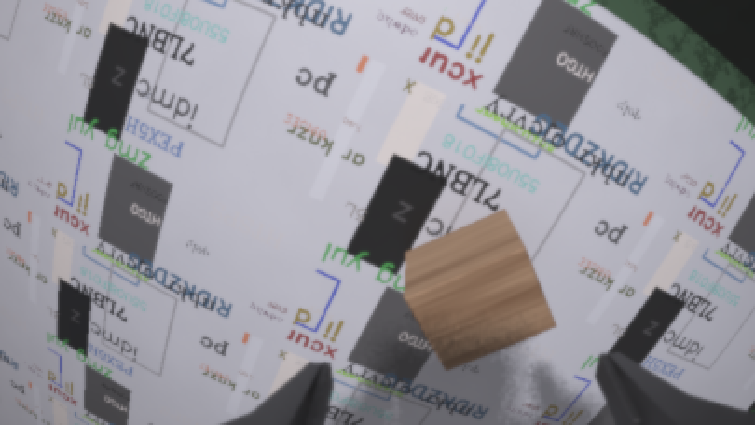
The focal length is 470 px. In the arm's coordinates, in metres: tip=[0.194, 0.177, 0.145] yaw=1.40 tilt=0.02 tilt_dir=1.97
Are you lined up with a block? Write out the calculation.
Block: pixel (476, 291)
Where the gripper would land: (443, 222)
Offset right in the image ≈ 0.010 m
Offset up in the image ≈ -0.011 m
Image right, in the arm's axes = (cos(yaw), sin(yaw)) = (cos(1.40), sin(1.40)) = (0.170, 0.985)
Image up, in the arm's axes = (-sin(yaw), cos(yaw)) = (-0.985, 0.170)
Move = offset right × image right + offset up × image up = 0.010 × (0.170, 0.985) + (-0.011) × (-0.985, 0.170) = (0.013, 0.008) m
Target = tip + move = (0.194, 0.177) + (0.013, 0.008) = (0.207, 0.185) m
Distance to move = √(0.013² + 0.008²) = 0.015 m
Lined up (within 0.02 m)? 0.015 < 0.02, so yes
